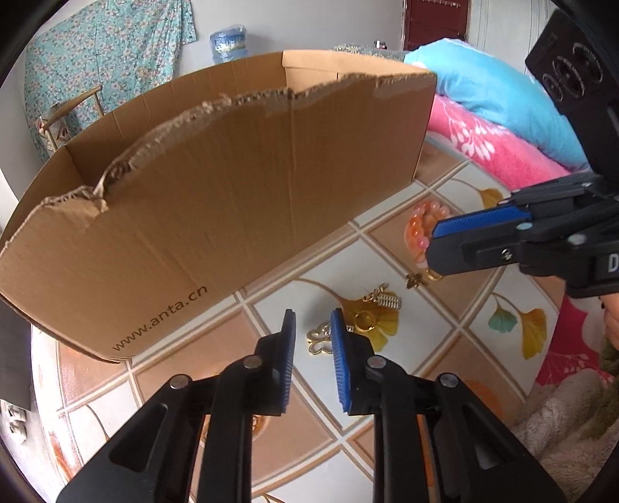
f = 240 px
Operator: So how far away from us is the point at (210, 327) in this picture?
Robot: Roughly 13.8cm
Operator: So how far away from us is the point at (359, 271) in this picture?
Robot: Roughly 15.7cm
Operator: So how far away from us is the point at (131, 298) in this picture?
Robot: Roughly 9.5cm
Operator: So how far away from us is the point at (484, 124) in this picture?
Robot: Roughly 27.0cm
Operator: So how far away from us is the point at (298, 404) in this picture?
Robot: Roughly 11.0cm
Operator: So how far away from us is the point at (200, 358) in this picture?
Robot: Roughly 12.5cm
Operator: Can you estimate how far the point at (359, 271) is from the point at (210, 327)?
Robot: Roughly 10.5cm
